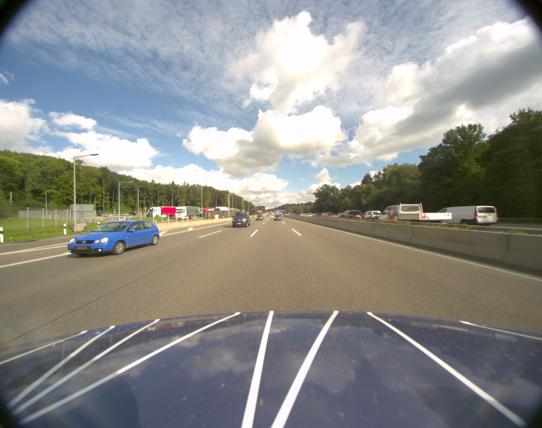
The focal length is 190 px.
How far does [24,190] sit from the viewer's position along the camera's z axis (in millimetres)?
77944

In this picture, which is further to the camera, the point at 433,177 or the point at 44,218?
the point at 433,177

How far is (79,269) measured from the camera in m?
6.41

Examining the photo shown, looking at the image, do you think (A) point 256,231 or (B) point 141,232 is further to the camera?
(A) point 256,231

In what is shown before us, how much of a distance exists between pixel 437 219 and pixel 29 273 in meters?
19.1

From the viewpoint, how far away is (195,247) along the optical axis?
1004 centimetres

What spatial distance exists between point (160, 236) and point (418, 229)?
1321 centimetres

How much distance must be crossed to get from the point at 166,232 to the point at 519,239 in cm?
2373

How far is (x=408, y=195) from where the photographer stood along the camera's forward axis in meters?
47.2

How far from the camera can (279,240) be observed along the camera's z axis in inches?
463

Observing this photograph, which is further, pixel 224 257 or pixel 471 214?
pixel 471 214

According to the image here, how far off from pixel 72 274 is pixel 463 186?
164 ft

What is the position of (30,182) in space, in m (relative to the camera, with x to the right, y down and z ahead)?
(-99.46, -13.78, 78.27)

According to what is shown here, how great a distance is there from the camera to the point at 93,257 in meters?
8.23

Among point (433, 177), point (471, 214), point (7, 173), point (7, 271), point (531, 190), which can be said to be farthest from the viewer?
point (7, 173)

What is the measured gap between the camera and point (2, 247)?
12215 mm

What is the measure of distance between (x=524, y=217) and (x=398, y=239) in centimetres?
3341

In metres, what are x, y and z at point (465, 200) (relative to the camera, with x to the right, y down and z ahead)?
(34.79, -2.78, 34.14)

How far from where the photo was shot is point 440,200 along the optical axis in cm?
3936

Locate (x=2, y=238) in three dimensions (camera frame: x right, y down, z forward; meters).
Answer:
(-22.16, 1.87, 15.65)

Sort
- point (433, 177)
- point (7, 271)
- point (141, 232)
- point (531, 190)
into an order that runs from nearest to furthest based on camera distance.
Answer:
point (7, 271)
point (141, 232)
point (531, 190)
point (433, 177)

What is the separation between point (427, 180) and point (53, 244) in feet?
190

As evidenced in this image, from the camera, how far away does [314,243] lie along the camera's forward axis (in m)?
10.4
